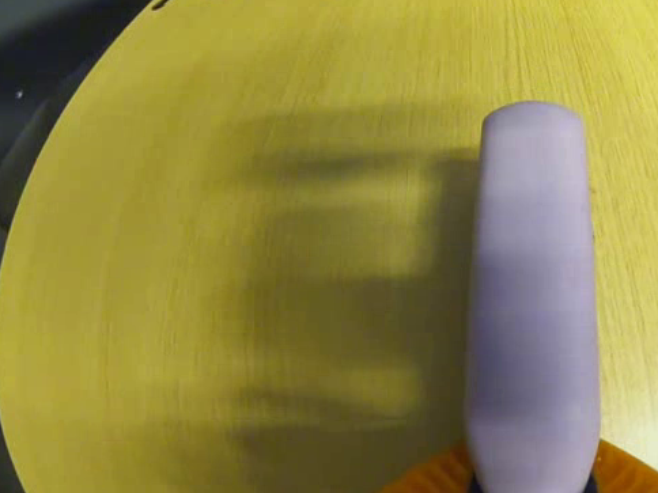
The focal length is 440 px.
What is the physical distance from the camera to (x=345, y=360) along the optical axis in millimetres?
180

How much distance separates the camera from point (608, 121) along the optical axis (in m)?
0.170

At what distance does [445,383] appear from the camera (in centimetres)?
16.0

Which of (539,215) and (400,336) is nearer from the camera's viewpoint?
(539,215)

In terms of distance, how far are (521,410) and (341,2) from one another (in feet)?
1.067

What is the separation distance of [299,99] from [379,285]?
5.56 inches

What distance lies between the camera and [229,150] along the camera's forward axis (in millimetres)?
258

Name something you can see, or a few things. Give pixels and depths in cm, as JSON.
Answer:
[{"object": "bench", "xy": [280, 261], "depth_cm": 21.0}]

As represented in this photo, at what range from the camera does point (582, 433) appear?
0.086m

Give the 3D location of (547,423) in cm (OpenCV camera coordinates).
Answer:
(4.9, 5.1, 8.9)

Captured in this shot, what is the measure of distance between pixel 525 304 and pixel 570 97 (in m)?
0.148

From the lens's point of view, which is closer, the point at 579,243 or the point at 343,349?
the point at 579,243

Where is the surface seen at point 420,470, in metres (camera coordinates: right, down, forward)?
(0.020, 0.075, 0.113)

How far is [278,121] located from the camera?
251 mm

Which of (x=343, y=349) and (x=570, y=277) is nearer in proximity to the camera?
(x=570, y=277)

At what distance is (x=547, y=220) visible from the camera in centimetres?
11.1

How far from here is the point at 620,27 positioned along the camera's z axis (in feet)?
0.624

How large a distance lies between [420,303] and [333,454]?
0.275ft
